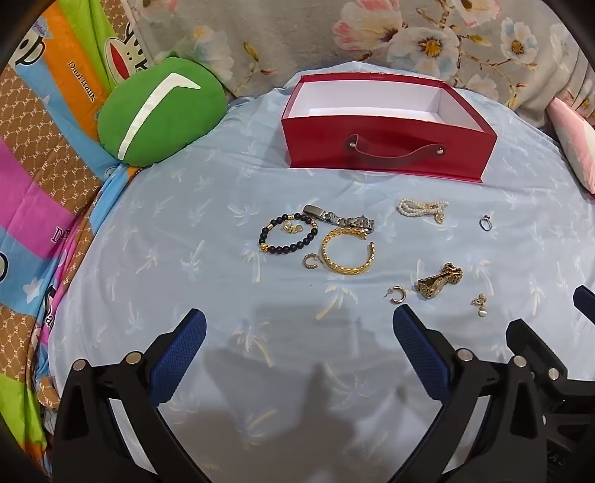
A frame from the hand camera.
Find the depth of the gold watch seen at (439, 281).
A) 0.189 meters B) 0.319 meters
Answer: A) 0.189 meters
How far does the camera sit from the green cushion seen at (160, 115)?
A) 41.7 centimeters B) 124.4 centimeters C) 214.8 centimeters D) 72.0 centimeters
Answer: A) 41.7 centimeters
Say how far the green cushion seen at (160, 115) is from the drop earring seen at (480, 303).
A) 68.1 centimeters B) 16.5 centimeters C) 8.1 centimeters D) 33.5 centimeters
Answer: A) 68.1 centimeters
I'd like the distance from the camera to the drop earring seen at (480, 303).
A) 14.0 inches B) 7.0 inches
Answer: B) 7.0 inches
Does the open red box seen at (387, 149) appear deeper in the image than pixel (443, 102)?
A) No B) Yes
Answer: A) No
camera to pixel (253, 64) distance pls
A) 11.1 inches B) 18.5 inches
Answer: B) 18.5 inches
